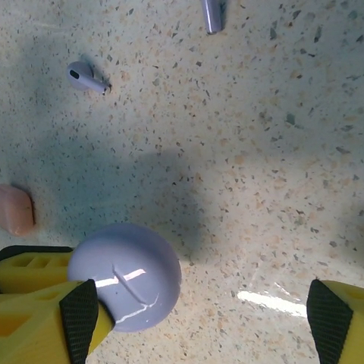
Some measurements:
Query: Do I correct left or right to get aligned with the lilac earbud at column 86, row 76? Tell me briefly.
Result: The lilac earbud at column 86, row 76? left.
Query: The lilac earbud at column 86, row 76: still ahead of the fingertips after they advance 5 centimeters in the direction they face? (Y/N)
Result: Y
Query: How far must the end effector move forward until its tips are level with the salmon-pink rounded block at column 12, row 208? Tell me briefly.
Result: About 15.4 centimeters, forward only.
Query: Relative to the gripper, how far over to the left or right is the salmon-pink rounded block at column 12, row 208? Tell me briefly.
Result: It comes to 16.4 centimeters left.
